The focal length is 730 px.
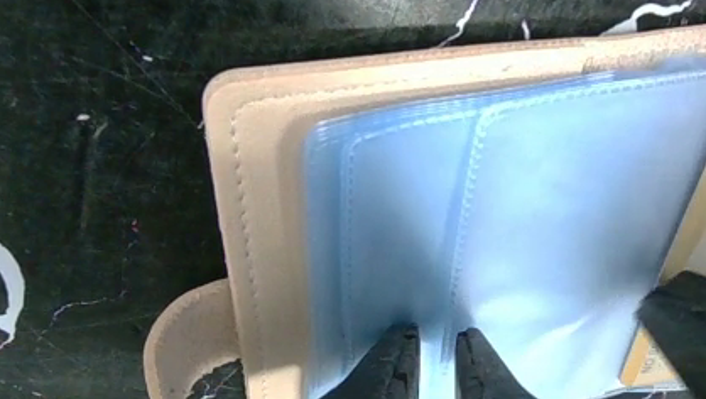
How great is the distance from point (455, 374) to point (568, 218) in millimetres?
39

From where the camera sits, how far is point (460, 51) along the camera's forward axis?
11.2 centimetres

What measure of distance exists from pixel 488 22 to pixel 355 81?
0.88 inches

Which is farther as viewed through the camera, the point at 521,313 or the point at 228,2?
the point at 521,313

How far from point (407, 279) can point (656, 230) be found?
0.170 feet

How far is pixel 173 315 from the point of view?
5.24 inches

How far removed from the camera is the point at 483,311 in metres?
0.145

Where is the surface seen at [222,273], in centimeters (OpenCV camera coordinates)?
(-2.2, 1.3, 13.1)

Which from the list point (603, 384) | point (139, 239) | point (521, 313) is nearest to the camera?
point (139, 239)

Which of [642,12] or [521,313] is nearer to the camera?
[642,12]

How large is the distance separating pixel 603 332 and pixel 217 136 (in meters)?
0.099

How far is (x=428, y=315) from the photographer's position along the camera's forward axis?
0.467ft

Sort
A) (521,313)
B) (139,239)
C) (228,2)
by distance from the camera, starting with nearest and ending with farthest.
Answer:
(228,2)
(139,239)
(521,313)

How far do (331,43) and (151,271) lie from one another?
0.050 meters

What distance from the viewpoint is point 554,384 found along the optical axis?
0.169 meters

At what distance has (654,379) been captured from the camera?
0.179 metres

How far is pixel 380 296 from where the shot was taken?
0.137 m

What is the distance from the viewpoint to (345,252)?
128 millimetres

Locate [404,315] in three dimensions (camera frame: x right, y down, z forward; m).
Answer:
(0.010, 0.023, 0.141)

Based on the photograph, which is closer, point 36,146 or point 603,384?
point 36,146

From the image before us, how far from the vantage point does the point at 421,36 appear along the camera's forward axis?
11.0cm

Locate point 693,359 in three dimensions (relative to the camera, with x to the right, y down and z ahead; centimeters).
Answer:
(6.9, 3.2, 13.9)
